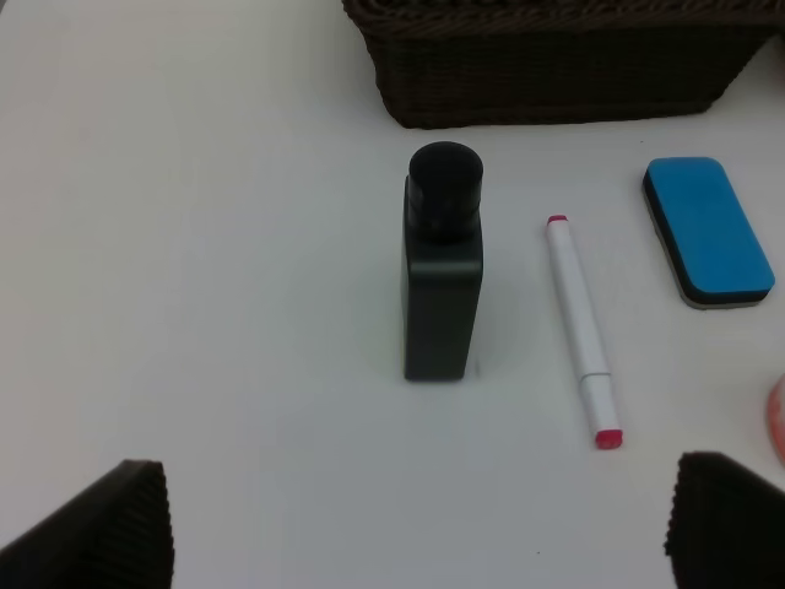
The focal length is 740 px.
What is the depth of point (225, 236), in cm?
47.1
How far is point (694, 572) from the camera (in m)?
0.11
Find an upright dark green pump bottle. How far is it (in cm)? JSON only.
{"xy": [444, 275], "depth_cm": 33.2}
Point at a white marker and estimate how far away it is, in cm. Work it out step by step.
Position in the image: (579, 328)
Edge pixels: (568, 336), (598, 329)
Apparent size = √((598 − 568)² + (336 − 329)²) = 31 px
Actual size ≈ 1.7 cm
Depth = focal length × actual size / apparent size = 740 × 1.7 / 31 = 40.6 cm
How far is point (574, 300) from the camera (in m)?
0.43
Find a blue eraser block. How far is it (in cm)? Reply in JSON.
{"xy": [708, 227], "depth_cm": 46.2}
